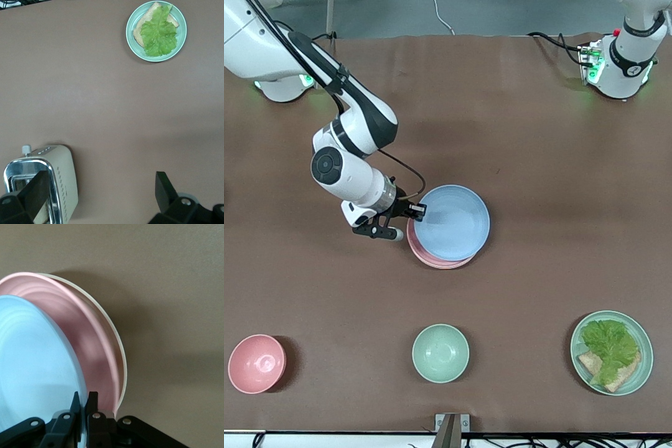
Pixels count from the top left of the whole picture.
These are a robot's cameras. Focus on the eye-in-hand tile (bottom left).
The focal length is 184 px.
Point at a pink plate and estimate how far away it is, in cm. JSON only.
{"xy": [90, 344], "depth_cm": 19.2}
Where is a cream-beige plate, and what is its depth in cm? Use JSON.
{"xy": [118, 349], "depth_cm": 18.9}
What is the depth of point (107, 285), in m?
0.189
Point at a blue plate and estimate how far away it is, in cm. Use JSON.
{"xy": [22, 372], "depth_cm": 21.2}
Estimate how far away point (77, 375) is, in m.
0.147
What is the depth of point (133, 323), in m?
0.189
